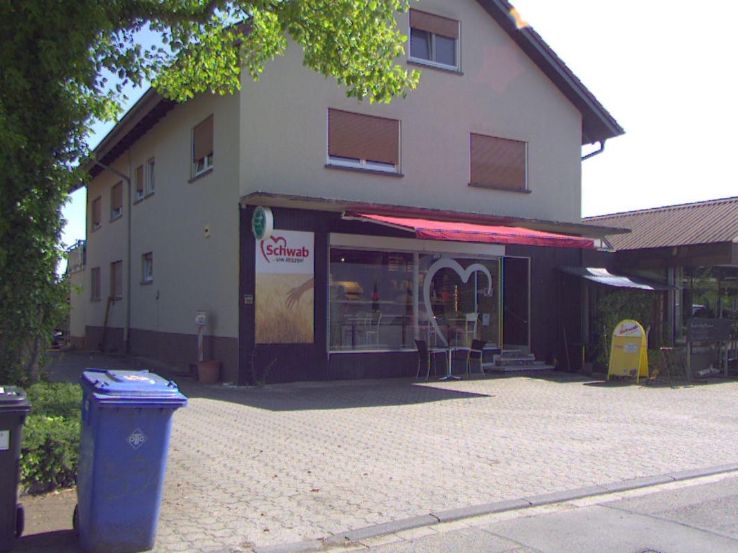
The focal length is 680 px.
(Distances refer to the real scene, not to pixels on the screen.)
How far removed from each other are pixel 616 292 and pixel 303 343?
8110mm

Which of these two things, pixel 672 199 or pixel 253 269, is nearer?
pixel 253 269

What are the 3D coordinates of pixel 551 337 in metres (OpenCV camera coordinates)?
(4.75, 1.56, 18.43)

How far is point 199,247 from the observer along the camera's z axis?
1523cm

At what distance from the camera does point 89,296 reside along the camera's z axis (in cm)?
2593

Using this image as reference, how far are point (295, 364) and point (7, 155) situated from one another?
27.2 ft

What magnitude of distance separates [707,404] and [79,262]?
76.2 feet

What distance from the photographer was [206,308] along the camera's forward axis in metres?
14.8

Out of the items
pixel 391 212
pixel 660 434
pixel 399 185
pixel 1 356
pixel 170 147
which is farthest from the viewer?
pixel 170 147

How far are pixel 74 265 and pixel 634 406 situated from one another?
945 inches

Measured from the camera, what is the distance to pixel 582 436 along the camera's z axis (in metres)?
8.74

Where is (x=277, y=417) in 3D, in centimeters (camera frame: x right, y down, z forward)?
(-130, 191, 940)

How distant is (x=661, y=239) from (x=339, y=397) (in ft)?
36.7

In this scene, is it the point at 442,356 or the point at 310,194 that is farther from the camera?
the point at 442,356

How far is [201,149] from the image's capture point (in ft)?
50.6

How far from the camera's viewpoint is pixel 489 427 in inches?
367

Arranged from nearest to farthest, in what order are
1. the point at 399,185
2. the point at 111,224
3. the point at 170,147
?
the point at 399,185, the point at 170,147, the point at 111,224

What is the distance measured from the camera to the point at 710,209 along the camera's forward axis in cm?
1969

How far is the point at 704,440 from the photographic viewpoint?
28.3ft

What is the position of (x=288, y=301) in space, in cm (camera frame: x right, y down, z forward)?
(-169, 51, 1406)

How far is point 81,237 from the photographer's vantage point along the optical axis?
90.6 feet

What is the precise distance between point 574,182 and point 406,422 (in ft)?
38.1

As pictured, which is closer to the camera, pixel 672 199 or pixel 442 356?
pixel 442 356
